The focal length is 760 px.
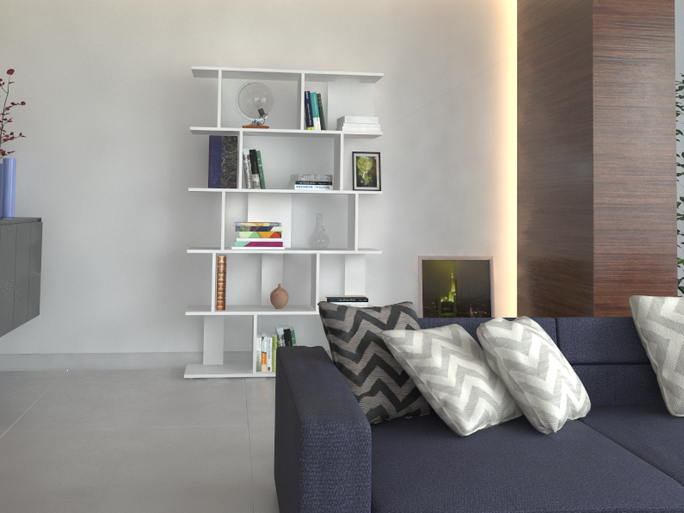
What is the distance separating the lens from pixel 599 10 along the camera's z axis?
3799 millimetres

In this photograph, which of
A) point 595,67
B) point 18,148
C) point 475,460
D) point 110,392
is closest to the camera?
point 475,460

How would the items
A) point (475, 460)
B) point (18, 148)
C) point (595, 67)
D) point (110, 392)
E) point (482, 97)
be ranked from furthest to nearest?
point (482, 97) → point (18, 148) → point (110, 392) → point (595, 67) → point (475, 460)

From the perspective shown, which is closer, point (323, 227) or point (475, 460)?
point (475, 460)

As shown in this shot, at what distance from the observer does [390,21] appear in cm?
481

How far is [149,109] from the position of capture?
15.2 feet

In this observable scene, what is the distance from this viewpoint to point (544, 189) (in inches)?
175

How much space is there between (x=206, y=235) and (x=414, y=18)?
194 centimetres

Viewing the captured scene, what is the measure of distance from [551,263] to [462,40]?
1.60 metres

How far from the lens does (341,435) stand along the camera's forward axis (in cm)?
186

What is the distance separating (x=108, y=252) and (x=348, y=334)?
8.54 feet

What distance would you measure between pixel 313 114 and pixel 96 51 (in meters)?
1.40

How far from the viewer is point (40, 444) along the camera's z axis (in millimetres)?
3272

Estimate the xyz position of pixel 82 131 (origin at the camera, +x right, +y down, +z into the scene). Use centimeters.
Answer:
(-159, -76, 459)

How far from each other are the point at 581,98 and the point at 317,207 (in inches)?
68.8

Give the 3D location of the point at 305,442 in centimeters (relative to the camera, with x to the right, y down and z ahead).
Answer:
(-9, 43, 185)

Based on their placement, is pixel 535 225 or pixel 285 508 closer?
pixel 285 508

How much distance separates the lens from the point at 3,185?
14.3 feet

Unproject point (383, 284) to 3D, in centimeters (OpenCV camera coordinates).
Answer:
(26, 17, 492)

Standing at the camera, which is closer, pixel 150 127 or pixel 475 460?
pixel 475 460

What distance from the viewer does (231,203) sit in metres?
4.75

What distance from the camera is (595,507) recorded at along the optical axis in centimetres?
192

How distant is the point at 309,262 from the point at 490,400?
2534 mm
